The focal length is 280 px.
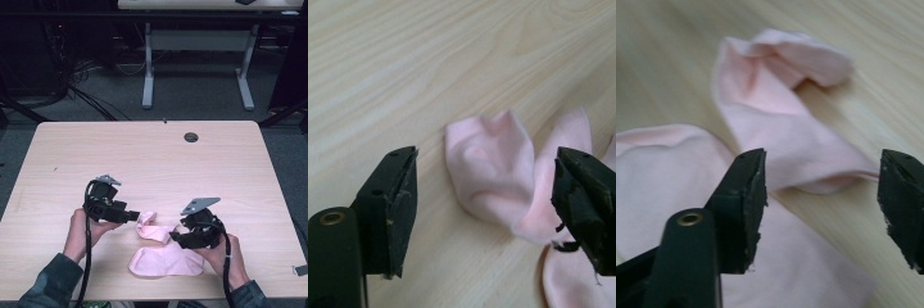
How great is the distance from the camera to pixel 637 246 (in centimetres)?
16.1

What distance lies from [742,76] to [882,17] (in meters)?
0.12

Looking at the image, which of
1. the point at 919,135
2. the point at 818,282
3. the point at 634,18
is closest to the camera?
the point at 818,282

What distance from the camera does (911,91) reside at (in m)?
0.17

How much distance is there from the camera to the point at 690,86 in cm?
20.0

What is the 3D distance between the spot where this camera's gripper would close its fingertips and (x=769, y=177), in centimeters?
3.9

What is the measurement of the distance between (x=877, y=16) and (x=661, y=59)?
16.4 cm

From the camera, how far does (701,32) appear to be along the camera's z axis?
0.722ft

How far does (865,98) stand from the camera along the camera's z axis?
0.17 metres

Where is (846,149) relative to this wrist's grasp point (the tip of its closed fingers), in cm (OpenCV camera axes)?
(1.7, -0.9, 2.5)

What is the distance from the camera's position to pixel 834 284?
0.14 m

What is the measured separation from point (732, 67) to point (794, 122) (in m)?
0.05

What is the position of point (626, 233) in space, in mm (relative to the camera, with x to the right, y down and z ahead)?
(-80, 45, 166)

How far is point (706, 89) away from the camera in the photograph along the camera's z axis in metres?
0.20

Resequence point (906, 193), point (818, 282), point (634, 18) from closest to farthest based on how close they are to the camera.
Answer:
point (906, 193) < point (818, 282) < point (634, 18)

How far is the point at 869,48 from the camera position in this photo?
0.19 m

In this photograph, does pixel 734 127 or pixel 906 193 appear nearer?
pixel 906 193

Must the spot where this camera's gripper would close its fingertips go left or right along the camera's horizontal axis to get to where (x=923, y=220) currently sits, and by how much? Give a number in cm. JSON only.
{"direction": "right", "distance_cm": 1.8}

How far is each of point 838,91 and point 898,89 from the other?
0.129ft

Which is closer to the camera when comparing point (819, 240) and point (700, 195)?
point (819, 240)

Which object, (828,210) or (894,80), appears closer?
(828,210)

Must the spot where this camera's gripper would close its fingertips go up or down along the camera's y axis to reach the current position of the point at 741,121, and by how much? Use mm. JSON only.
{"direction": "up", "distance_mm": 25}

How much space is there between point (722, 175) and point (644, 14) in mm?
161

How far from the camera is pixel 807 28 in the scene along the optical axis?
0.677 feet

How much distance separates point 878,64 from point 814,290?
147mm

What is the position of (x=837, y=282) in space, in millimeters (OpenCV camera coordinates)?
(34, 65, 137)

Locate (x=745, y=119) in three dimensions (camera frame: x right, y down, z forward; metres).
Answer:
(-0.014, -0.019, 0.161)
